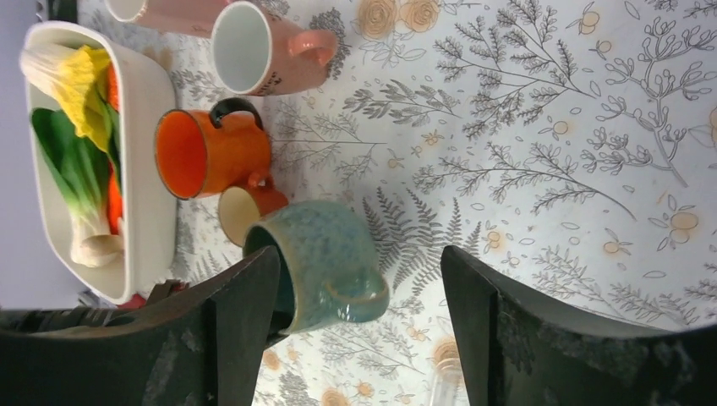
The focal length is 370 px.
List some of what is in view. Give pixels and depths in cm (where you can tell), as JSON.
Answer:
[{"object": "small tan cup", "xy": [241, 211], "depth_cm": 36.7}, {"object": "pink mug", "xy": [262, 46]}, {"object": "orange mug", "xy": [207, 152], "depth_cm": 33.0}]

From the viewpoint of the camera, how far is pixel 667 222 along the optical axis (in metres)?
0.231

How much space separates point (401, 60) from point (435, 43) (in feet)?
0.102

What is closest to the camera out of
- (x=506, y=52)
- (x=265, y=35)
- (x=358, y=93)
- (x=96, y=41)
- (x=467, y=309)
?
(x=467, y=309)

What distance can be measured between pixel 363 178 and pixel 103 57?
1.175 ft

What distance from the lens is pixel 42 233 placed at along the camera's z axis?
27.78 inches

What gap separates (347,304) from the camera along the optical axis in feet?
0.786

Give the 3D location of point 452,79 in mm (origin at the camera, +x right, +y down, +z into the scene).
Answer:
(72, -100, 287)

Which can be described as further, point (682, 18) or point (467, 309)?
point (682, 18)

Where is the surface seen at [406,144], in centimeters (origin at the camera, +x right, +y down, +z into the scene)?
(3.8, -5.5, 31.8)

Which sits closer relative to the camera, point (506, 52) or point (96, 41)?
point (506, 52)

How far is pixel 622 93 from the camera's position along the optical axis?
0.232m

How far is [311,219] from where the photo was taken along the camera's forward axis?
27.9 cm

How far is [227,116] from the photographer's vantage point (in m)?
0.361

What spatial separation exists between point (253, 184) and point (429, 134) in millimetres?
175

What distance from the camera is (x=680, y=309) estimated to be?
0.235 meters

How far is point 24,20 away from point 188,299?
798 millimetres

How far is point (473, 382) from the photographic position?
4.38 inches
